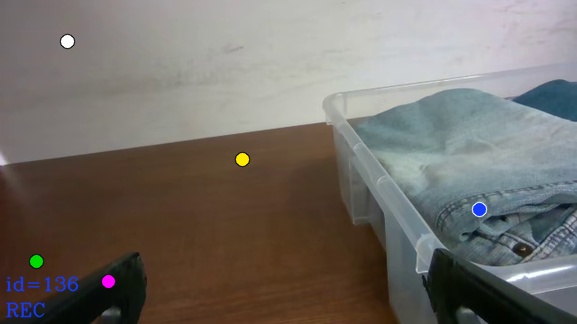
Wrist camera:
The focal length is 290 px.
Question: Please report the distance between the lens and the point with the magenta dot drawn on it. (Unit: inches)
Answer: 3.0 inches

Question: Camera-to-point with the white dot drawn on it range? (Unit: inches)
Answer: 20.5 inches

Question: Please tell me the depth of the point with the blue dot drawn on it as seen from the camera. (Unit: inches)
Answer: 7.0 inches

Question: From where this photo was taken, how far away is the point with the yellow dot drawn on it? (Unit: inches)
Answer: 20.7 inches

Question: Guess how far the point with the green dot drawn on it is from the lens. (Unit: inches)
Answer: 13.9 inches

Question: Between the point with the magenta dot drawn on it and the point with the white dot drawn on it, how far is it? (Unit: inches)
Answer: 24.4 inches

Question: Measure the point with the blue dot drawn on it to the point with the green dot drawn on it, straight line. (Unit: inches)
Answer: 18.4 inches

